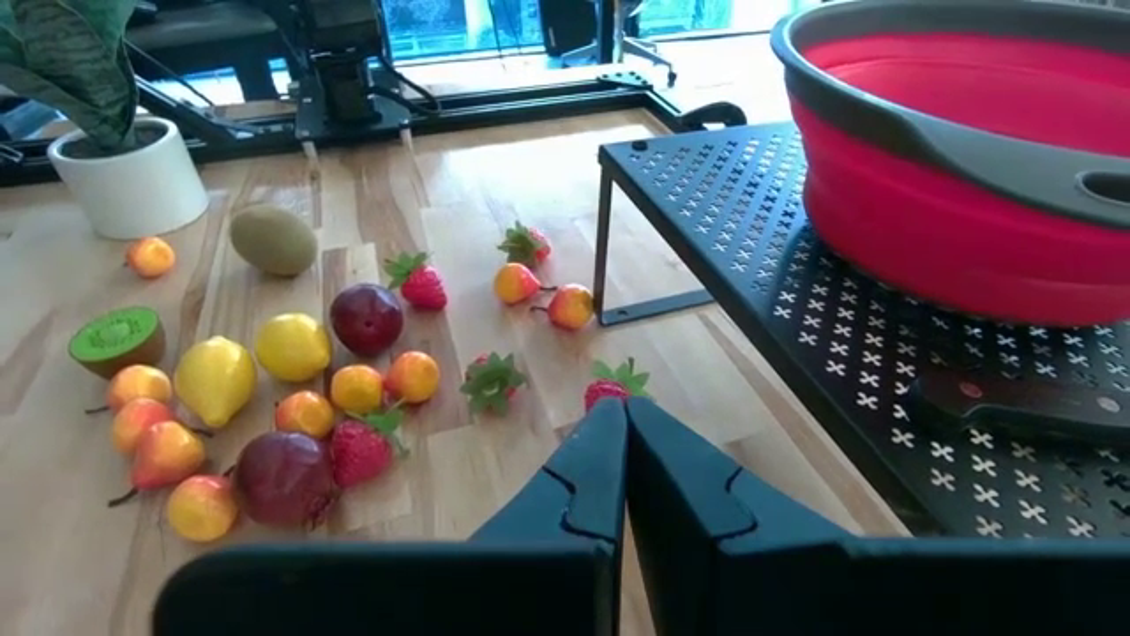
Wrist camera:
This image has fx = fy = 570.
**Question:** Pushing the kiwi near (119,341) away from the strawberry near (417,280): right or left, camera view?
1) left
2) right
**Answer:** 1) left

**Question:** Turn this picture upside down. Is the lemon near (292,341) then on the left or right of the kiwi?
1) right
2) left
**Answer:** 2) left

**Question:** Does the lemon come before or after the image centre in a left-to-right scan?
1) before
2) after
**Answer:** 1) before

